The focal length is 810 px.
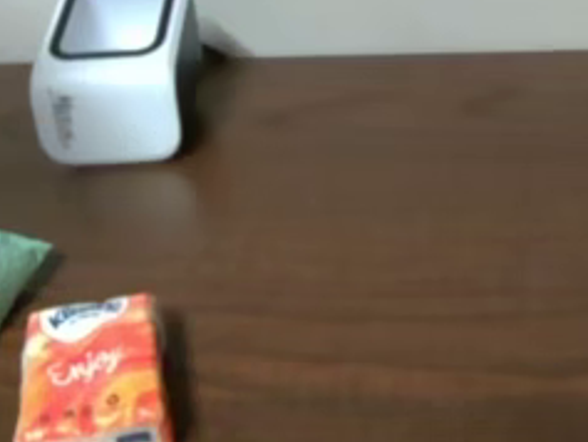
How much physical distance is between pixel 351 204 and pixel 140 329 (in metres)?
0.15

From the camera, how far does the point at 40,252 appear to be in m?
0.41

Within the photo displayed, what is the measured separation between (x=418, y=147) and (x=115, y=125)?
18.2cm

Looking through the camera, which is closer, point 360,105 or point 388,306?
point 388,306

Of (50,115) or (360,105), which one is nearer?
(50,115)

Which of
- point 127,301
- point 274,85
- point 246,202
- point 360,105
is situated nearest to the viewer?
point 127,301

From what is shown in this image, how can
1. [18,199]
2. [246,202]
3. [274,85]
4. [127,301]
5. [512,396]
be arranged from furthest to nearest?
[274,85] → [18,199] → [246,202] → [127,301] → [512,396]

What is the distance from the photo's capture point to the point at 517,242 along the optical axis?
1.300 feet

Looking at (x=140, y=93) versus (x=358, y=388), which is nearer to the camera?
(x=358, y=388)

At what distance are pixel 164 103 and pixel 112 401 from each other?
222 mm

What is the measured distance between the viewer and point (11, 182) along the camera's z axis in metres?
0.51

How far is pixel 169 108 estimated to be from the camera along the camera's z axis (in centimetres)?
48.4

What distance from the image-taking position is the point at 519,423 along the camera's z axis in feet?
1.00

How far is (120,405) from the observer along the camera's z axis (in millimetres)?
305

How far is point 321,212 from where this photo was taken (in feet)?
1.45

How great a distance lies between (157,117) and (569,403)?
29.1cm

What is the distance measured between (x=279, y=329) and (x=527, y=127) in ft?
0.72

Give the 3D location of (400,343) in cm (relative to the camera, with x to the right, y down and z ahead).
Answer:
(4.7, 5.3, 34.9)

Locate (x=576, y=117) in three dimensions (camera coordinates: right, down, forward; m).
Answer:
(0.180, -0.065, 0.492)

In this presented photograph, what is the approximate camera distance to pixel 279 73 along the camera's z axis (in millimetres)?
602

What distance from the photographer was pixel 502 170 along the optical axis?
1.488 feet

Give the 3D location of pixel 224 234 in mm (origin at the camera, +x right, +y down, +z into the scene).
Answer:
(-35, 7, 435)

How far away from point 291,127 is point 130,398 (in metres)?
0.26
